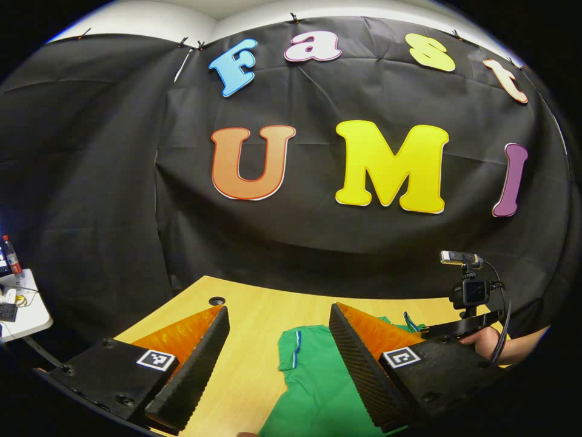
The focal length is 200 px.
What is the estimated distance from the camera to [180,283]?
74.6 centimetres

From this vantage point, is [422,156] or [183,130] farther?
[183,130]

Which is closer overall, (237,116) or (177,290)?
(237,116)

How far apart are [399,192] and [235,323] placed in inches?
24.16

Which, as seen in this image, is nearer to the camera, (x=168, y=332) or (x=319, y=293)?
(x=168, y=332)

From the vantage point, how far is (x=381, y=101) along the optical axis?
44.7cm

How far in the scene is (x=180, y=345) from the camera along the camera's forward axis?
0.070 metres

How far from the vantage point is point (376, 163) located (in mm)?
497

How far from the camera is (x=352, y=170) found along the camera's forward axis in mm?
524

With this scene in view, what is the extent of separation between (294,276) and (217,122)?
692mm

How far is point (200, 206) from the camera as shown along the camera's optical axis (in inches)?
25.63

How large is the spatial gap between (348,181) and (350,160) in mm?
70

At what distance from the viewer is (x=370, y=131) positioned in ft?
1.588

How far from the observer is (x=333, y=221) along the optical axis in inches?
22.10

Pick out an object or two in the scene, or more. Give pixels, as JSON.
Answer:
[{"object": "side table", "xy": [26, 309]}, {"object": "bottle", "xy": [11, 255]}]

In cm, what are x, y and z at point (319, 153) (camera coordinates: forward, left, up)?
(54.8, -8.5, 22.2)

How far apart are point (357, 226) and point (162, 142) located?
83.8cm

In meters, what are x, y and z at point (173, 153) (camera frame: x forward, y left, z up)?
(0.631, 0.465, 0.293)
